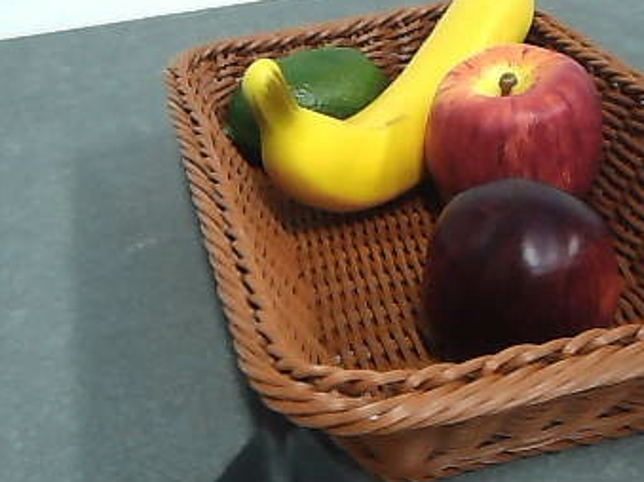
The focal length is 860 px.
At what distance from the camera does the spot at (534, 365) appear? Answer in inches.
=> 8.7 in
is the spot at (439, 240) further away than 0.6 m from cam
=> no
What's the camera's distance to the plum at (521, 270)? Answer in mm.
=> 264 mm
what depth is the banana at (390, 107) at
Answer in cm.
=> 38.7 cm
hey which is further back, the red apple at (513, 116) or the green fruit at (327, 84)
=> the green fruit
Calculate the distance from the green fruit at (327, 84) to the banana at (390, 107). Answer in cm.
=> 3.7 cm
